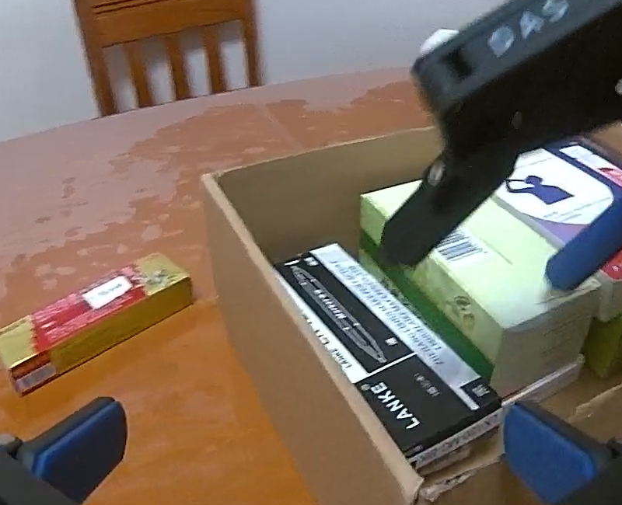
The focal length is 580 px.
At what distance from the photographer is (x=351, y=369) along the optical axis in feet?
0.84

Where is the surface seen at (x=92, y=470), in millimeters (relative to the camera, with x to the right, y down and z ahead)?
(-48, 48, 115)

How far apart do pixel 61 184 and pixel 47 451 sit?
480mm

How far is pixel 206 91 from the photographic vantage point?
47.53 inches

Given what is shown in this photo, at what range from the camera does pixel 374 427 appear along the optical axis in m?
0.16

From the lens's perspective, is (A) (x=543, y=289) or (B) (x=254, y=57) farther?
(B) (x=254, y=57)

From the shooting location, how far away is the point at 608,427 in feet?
0.59

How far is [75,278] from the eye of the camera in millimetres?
405

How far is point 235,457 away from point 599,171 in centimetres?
28.3

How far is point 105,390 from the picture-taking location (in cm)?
31.6

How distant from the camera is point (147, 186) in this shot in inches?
20.11

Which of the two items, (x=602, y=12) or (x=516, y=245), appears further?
(x=516, y=245)

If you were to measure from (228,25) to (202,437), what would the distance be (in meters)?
1.04

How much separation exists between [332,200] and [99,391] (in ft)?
0.58

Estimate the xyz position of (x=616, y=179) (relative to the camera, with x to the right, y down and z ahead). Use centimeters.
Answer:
(19.7, -4.8, 33.3)

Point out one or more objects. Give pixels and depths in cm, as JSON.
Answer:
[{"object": "wooden chair", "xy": [166, 29], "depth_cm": 107.6}, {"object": "wooden table", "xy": [27, 225], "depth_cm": 47.1}, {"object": "open cardboard box", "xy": [299, 332], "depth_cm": 20.0}, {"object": "pale green box", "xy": [487, 278], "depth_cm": 26.0}, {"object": "black LANKE box", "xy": [386, 350], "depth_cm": 26.4}]

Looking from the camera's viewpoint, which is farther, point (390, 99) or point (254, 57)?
point (254, 57)

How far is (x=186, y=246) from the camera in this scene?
43.3 centimetres
